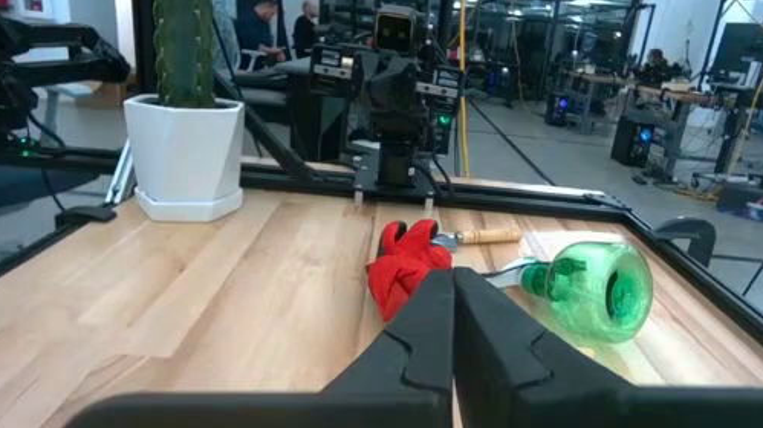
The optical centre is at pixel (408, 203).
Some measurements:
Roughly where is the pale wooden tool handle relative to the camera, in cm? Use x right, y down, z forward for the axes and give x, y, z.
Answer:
(13.5, 3.9, 66.3)
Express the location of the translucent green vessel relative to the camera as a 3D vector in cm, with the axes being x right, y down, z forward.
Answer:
(16.2, 6.7, 42.1)
